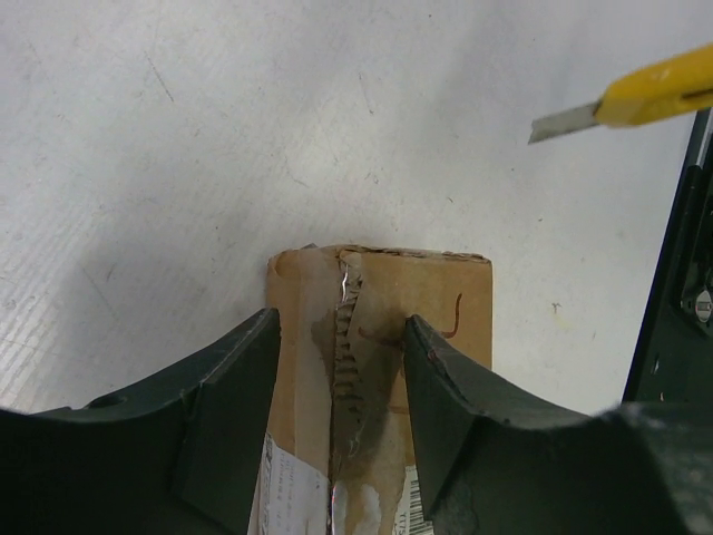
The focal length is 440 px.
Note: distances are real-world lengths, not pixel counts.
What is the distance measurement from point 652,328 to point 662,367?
36 millimetres

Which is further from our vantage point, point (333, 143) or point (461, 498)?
point (333, 143)

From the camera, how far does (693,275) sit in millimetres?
387

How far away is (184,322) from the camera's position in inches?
7.24

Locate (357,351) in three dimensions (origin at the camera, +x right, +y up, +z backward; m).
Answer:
(0.001, -0.026, -0.145)

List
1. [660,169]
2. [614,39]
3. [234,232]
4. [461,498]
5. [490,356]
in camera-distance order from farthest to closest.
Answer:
[660,169], [614,39], [234,232], [490,356], [461,498]

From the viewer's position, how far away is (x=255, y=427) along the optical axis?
0.380 feet

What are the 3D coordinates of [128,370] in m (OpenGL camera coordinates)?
(-0.090, -0.039, -0.173)

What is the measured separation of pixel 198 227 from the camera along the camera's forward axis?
18.8cm

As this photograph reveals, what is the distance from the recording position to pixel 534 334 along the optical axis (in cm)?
29.0

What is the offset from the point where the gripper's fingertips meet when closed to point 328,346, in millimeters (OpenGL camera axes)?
(-4, -7, 4)

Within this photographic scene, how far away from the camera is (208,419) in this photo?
0.263 ft

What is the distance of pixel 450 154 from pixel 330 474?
0.623ft

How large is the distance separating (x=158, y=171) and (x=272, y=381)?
10.4 centimetres

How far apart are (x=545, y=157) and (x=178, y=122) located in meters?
0.24

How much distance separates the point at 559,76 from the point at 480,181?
116 millimetres

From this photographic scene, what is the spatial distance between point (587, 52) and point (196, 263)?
1.065 ft

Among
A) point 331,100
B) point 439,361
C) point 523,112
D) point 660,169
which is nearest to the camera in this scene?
point 439,361

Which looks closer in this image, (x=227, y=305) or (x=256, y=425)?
(x=256, y=425)

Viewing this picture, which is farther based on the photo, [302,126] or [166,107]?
[302,126]

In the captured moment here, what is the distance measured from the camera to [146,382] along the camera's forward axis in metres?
0.09

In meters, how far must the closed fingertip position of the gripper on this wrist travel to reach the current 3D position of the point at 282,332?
0.03

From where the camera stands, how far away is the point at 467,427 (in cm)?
6.1

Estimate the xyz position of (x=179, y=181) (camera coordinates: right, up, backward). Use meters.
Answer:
(-0.074, 0.039, -0.184)

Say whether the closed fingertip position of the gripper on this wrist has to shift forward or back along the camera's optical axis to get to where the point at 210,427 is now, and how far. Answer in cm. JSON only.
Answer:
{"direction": "back", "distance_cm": 6.8}

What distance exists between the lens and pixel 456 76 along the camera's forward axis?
0.26m

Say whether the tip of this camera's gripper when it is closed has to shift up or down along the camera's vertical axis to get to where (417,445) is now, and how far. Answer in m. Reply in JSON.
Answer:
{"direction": "down", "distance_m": 0.028}
